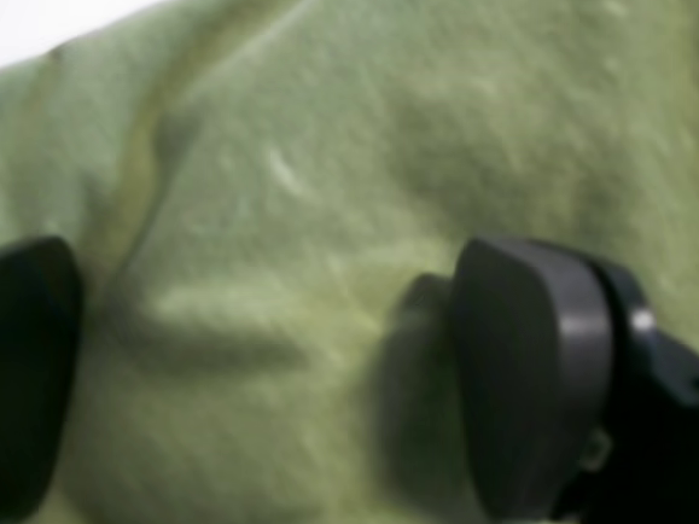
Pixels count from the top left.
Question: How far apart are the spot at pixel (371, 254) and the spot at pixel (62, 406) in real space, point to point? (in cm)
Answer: Approx. 5.3cm.

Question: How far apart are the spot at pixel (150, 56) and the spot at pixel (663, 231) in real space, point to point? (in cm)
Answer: Approx. 9.2cm.

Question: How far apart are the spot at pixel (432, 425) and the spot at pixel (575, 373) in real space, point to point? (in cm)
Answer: Approx. 3.0cm.

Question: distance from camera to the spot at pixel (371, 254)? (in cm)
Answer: Approx. 10.6cm.

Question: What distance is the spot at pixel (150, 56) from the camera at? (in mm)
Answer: Approx. 109mm.

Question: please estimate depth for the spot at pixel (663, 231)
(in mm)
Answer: Approx. 119mm.

